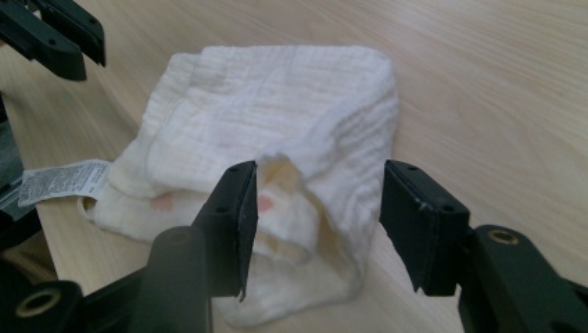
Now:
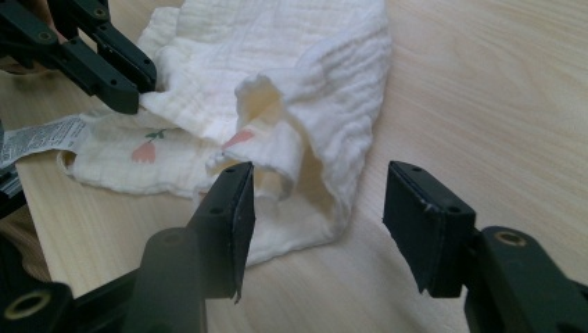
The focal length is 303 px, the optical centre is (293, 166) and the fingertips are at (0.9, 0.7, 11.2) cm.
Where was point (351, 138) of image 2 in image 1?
[362, 201]
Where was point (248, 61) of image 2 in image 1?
[261, 117]
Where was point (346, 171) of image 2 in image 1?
[359, 237]
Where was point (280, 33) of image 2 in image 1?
[292, 91]
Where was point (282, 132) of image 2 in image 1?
[300, 206]
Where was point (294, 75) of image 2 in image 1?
[311, 154]
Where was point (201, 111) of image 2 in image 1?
[215, 166]
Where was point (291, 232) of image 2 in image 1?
[307, 292]
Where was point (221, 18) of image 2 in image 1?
[235, 72]
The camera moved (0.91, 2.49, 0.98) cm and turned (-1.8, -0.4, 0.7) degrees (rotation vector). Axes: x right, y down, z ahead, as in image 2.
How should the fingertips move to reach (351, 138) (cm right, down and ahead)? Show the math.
Match in image 1: (362, 201)
Lens distortion: small
Corrected for the turn = (362, 201) rotated by (1.8, 0.4, -0.7) degrees = (364, 191)
Parallax in y = 191 - 138 = 53 px
Pixels from centre = 191 - 166 = 25 px
Depth = (focal length * move down - pixels from centre * move ahead) / parallax = (303 * 2.49 - 25 * 0.98) / 53 = (754.47 - 24.5) / 53 = 729.97 / 53 = 13.8 cm
Right of the camera = (x - centre x) * depth / focal length = (351 - 293) * 13.8 / 303 = 2.6 cm
Down from the camera = (y - centre y) * depth / focal length = (138 - 166) * 13.8 / 303 = -1.3 cm
Offset = (right, down, depth) - fingertips = (2.6, -1.3, 13.8) - (0.9, 0.7, 11.2) = (1.7, -2.0, 2.6) cm
Between the fingers? no
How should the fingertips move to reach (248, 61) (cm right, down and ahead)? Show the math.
Match in image 1: (261, 117)
Lens distortion: small
Corrected for the turn = (261, 117) rotated by (1.8, 0.4, -0.7) degrees = (262, 108)
Parallax in y = 108 - 61 = 47 px
Pixels from centre = 108 - 166 = -58 px
Depth = (focal length * move down - pixels from centre * move ahead) / parallax = (303 * 2.49 - (-58) * 0.98) / 47 = (754.47 - (-56.84)) / 47 = 811.31 / 47 = 17.3 cm
Right of the camera = (x - centre x) * depth / focal length = (248 - 293) * 17.3 / 303 = -2.6 cm
Down from the camera = (y - centre y) * depth / focal length = (61 - 166) * 17.3 / 303 = -6.0 cm
Offset = (right, down, depth) - fingertips = (-2.6, -6.0, 17.3) - (0.9, 0.7, 11.2) = (-3.5, -6.7, 6.1) cm
Between the fingers? no
